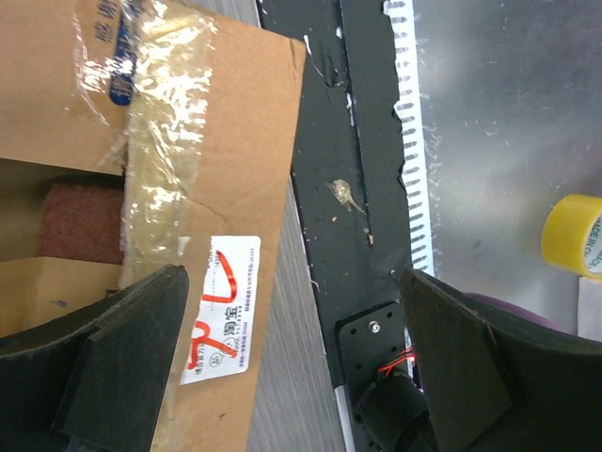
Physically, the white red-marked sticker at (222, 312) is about 7.5 cm in length.
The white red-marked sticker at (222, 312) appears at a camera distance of 18.1 cm.
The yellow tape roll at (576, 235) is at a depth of 38.9 cm.
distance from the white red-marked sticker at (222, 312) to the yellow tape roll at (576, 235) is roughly 39.3 cm
